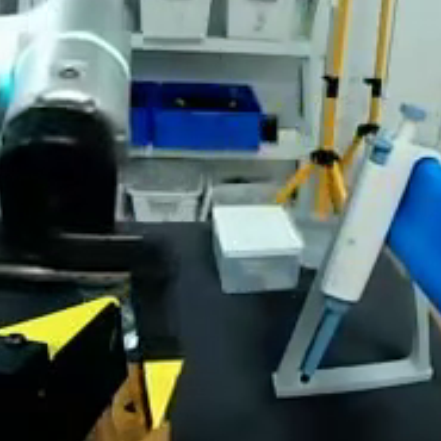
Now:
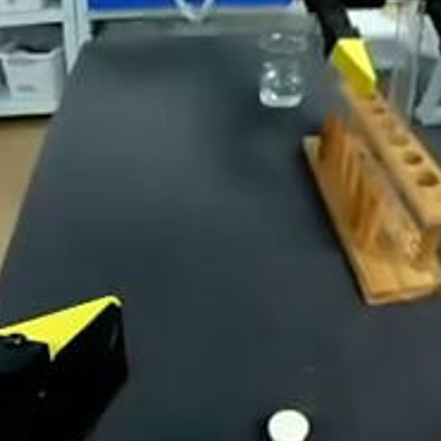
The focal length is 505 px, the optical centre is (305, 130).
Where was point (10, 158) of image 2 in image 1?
out of view
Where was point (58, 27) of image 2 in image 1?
hidden
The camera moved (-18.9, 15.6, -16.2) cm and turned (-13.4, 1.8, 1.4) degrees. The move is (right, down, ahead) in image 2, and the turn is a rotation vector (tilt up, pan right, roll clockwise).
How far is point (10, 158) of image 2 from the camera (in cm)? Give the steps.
Same point in image 1: out of view, so can't triangulate
Depth by eye ≈ 183.5 cm
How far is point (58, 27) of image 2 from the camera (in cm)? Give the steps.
Same point in image 1: hidden, so can't triangulate
Depth by eye ≈ 218.2 cm
